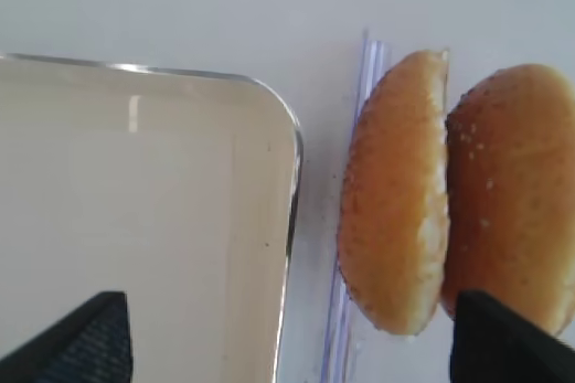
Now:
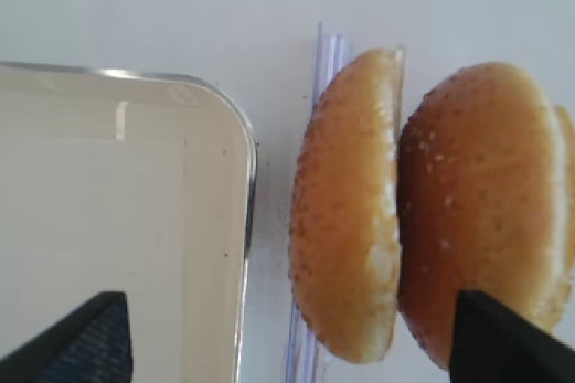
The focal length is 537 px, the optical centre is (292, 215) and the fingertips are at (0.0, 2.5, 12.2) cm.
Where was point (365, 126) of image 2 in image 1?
[419, 113]
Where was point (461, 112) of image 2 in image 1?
[501, 105]
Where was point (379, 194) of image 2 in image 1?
[431, 173]
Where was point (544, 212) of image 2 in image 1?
out of view
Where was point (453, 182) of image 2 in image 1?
[494, 167]
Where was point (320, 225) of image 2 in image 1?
[374, 202]
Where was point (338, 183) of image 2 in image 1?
[392, 164]
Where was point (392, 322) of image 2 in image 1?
[437, 291]
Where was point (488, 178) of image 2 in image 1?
[527, 162]
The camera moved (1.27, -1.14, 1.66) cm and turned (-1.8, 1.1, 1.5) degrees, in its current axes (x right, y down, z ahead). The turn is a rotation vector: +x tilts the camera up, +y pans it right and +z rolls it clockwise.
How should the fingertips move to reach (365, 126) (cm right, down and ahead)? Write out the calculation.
Same point in image 1: (419, 113)
Lens distortion: small
Without the rotation = (419, 113) rotated by (1.8, -1.1, -1.5) degrees = (406, 93)
Shift in x = 406 - 365 = 41 px
Pixels from centre = 406 - 292 = 114 px
Depth = (focal length * move right - pixels from centre * move ahead) / shift = (537 * 1.27 - 114 * 1.66) / 41 = (681.99 - 189.24) / 41 = 492.75 / 41 = 12.0 cm
Right of the camera = (x - centre x) * depth / focal length = (365 - 292) * 12.0 / 537 = 1.6 cm
Down from the camera = (y - centre y) * depth / focal length = (126 - 215) * 12.0 / 537 = -2.0 cm
Offset = (right, down, depth) - fingertips = (1.6, -2.0, 12.0) - (0.0, 2.5, 12.2) = (1.6, -4.5, -0.2) cm
Would the fingertips close on that exact spot? no
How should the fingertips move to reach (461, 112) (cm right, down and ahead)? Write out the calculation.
Same point in image 1: (501, 105)
Lens distortion: small
Without the rotation = (501, 105) rotated by (1.8, -1.1, -1.5) degrees = (487, 83)
Shift in y = 83 - 112 = -29 px
Pixels from centre = 83 - 215 = -132 px
Depth = (focal length * move down - pixels from centre * move ahead) / shift = (537 * (-1.14) - (-132) * 1.66) / (-29) = (-612.18 - (-219.12)) / (-29) = -393.06 / (-29) = 13.6 cm
Right of the camera = (x - centre x) * depth / focal length = (461 - 292) * 13.6 / 537 = 4.3 cm
Down from the camera = (y - centre y) * depth / focal length = (112 - 215) * 13.6 / 537 = -2.6 cm
Offset = (right, down, depth) - fingertips = (4.3, -2.6, 13.6) - (0.0, 2.5, 12.2) = (4.3, -5.1, 1.4) cm
Would the fingertips close on that exact spot? no
